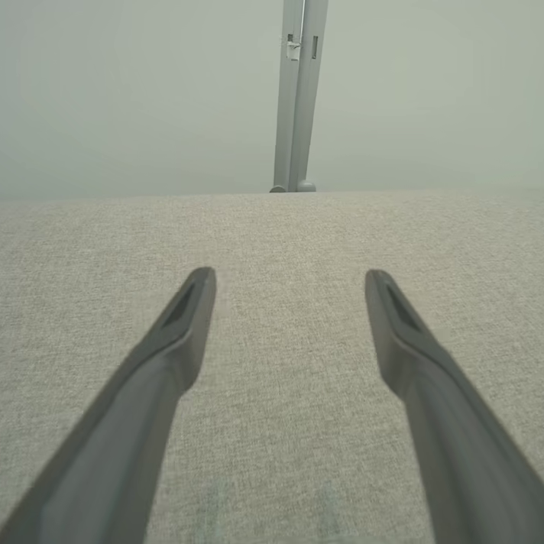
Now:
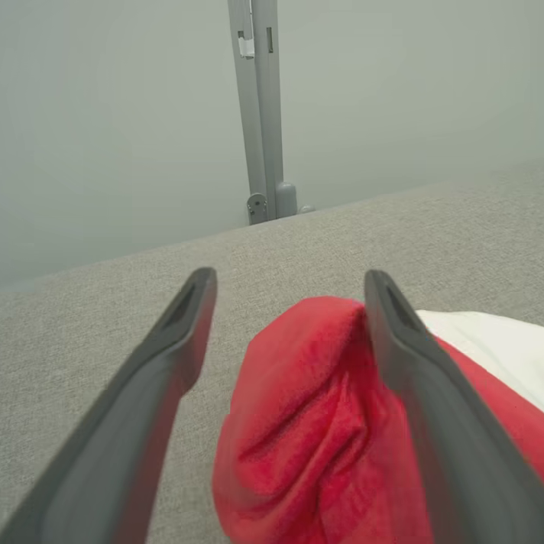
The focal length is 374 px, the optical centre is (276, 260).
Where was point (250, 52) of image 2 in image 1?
[295, 56]
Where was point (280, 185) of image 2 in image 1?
[302, 182]
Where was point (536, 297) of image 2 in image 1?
[513, 268]
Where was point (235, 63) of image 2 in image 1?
[281, 61]
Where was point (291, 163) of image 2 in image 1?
[315, 164]
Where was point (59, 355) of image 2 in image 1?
[90, 240]
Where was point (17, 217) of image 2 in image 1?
[62, 165]
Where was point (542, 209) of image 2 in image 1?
[536, 215]
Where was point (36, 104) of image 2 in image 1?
[101, 66]
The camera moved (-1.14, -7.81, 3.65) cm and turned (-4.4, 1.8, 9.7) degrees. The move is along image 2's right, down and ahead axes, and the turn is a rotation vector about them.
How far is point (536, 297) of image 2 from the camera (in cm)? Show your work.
Same point in image 1: (513, 268)
Lens distortion: small
Without the rotation = (513, 268) rotated by (4.4, -1.8, -9.7) degrees = (494, 201)
Disparity in y = 201 - 297 = -96 px
Pixels from centre = 201 - 260 = -59 px
Depth = (focal length * move down - pixels from centre * move ahead) / disparity = (374 * (-7.81) - (-59) * 3.65) / (-96) = (-2920.94 - (-215.35)) / (-96) = -2705.59 / (-96) = 28.2 cm
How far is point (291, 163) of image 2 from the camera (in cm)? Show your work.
Same point in image 1: (315, 164)
Lens distortion: small
Without the rotation = (315, 164) rotated by (4.4, -1.8, -9.7) degrees = (284, 129)
Disparity in y = 129 - 163 = -34 px
Pixels from centre = 129 - 260 = -131 px
Depth = (focal length * move down - pixels from centre * move ahead) / disparity = (374 * (-7.81) - (-131) * 3.65) / (-34) = (-2920.94 - (-478.15)) / (-34) = -2442.79 / (-34) = 71.8 cm
